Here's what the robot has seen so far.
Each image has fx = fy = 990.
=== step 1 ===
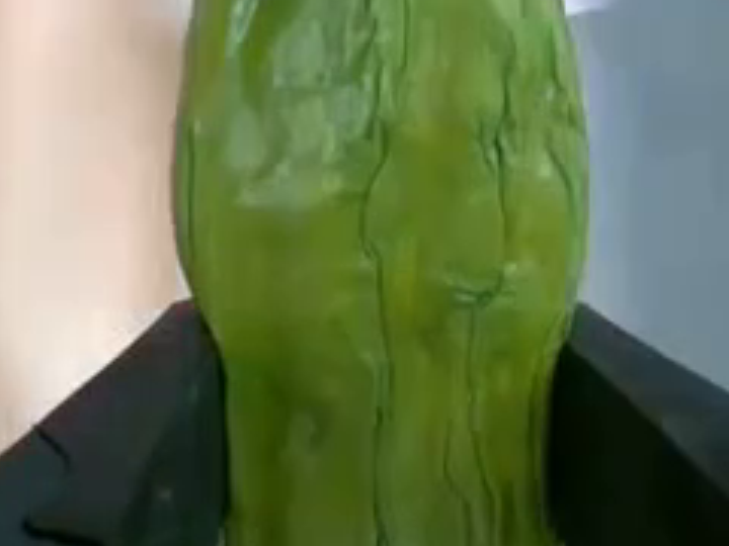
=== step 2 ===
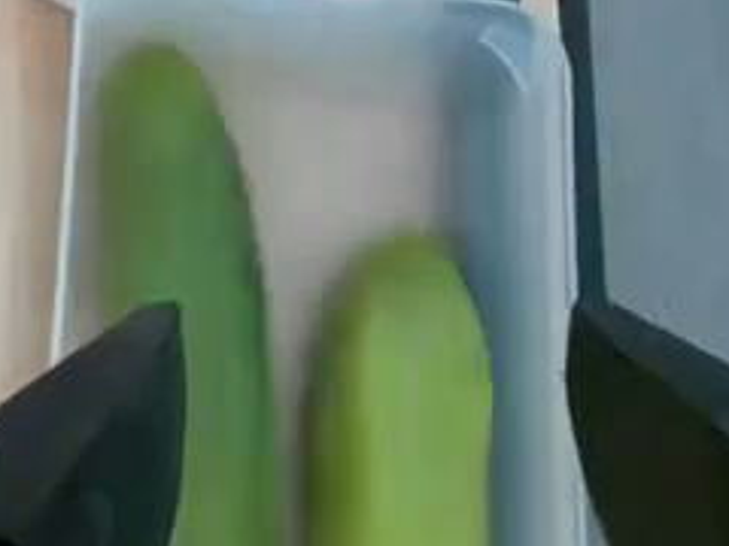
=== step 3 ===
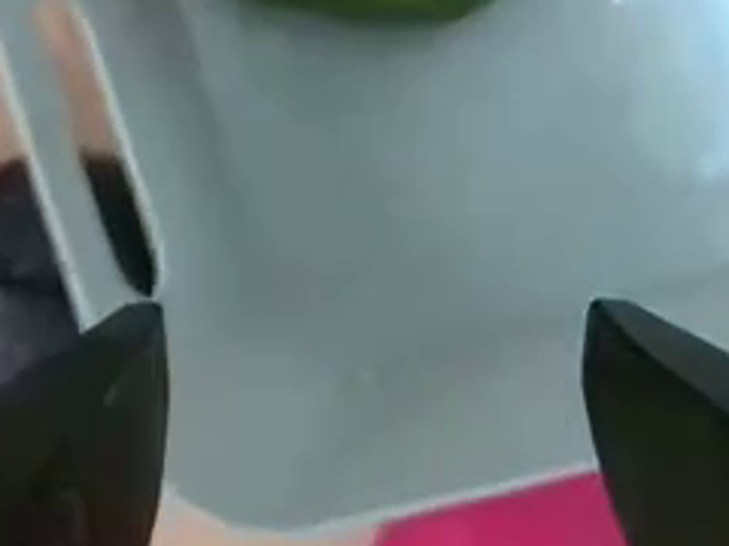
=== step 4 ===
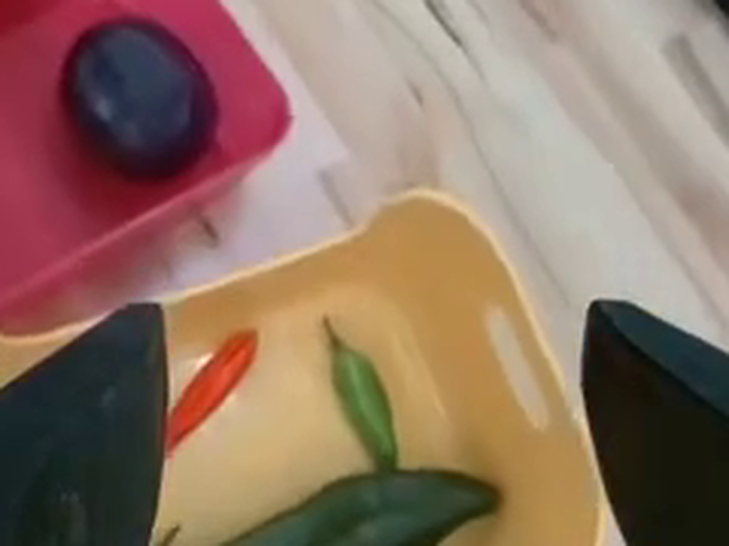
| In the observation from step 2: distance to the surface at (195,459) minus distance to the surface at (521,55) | -40 millimeters |
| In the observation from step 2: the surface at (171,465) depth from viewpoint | 97 millimeters |
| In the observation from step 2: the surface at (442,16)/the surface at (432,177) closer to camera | The surface at (442,16) |
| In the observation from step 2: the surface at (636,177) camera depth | 1363 millimeters |
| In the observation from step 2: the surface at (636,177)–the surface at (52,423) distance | 1353 millimeters |
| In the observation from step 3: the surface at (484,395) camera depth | 181 millimeters |
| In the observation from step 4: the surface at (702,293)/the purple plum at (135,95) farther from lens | The surface at (702,293) |
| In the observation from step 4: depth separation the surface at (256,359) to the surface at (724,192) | 93 millimeters |
